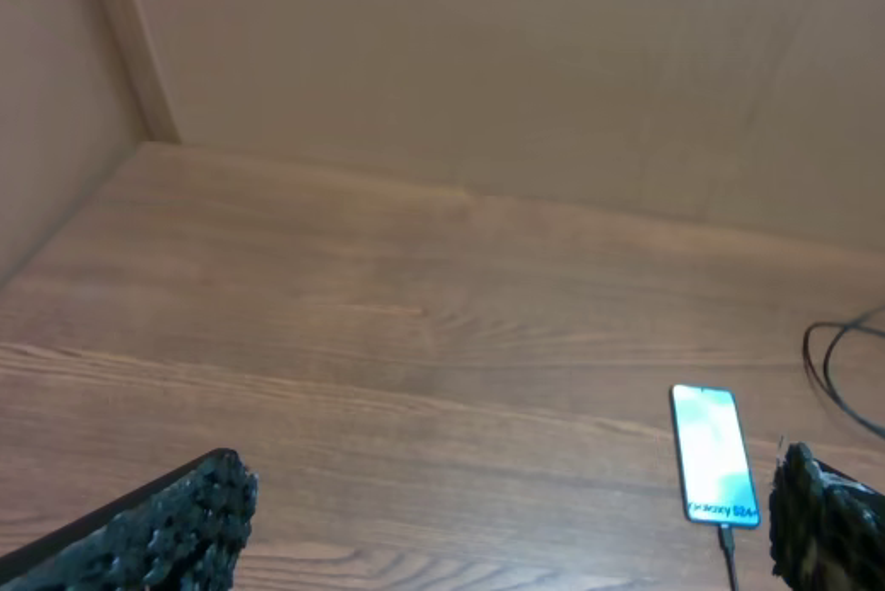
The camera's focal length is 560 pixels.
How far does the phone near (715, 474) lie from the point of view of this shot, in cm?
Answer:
58.5
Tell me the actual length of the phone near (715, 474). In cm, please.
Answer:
15.7
